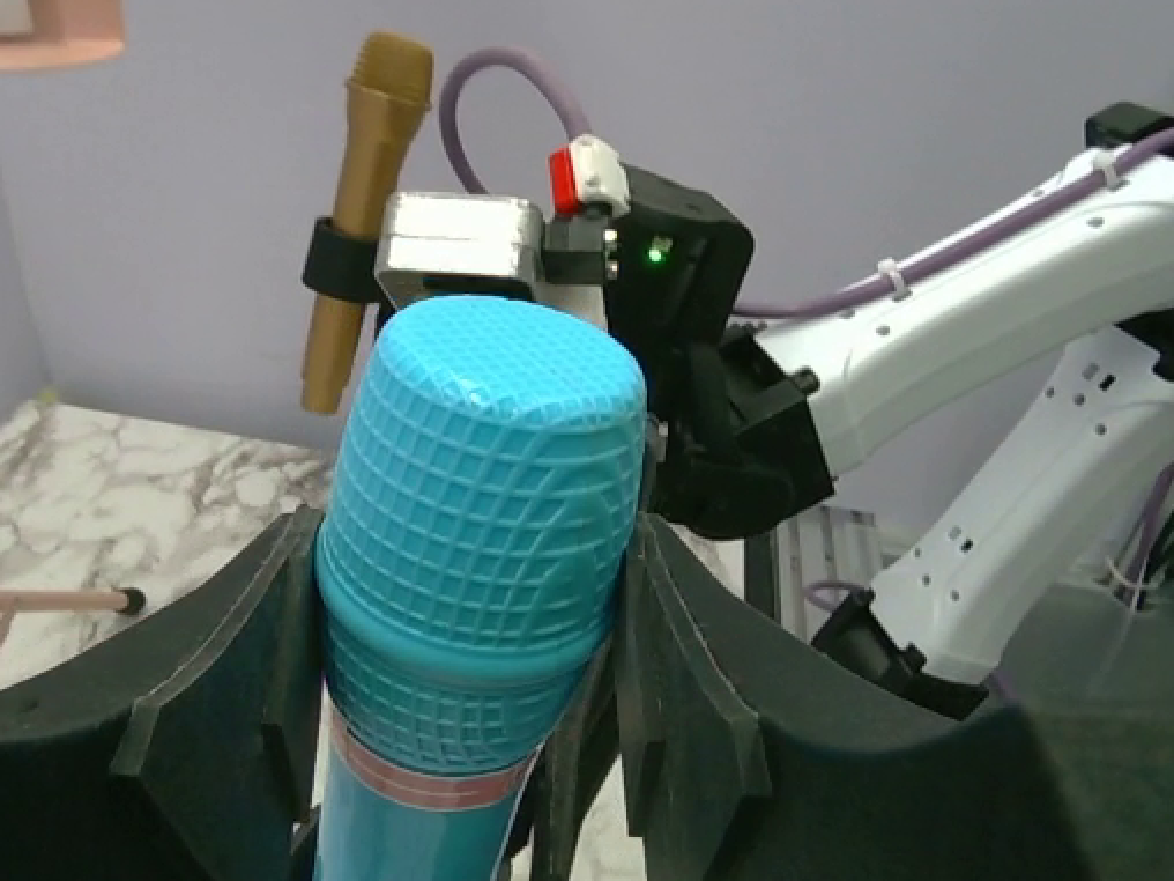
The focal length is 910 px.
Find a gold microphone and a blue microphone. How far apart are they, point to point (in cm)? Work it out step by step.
Gold microphone: pixel (387, 105), depth ≈ 50.1 cm
Blue microphone: pixel (474, 532), depth ≈ 11.3 cm
Difference across the image ≈ 20.1 cm
Depth difference = 50.1 - 11.3 = 38.8 cm
Total distance = sqrt(difference across the image^2 + depth difference^2) = sqrt(20.1^2 + 38.8^2) = 43.7 cm
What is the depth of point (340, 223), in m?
0.539
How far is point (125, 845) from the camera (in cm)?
6.4
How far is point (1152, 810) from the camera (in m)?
0.032
